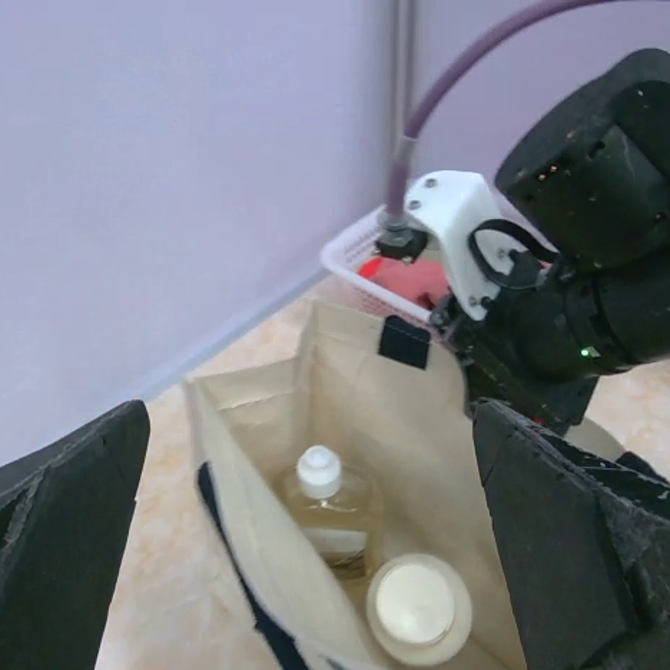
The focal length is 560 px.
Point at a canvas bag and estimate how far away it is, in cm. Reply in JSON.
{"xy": [368, 390], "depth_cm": 42.6}
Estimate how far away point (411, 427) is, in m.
0.426
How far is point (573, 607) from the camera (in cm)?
9.3
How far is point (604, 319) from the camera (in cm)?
24.4
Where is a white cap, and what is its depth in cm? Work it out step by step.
Position in the image: (318, 465)
Edges: (319, 445), (319, 498)
Size in pixels = 498 - 445 = 53 px
Real size ~ 3.6 cm
Depth = focal length * real size / size in pixels = 560 * 3.6 / 53 = 38.0 cm
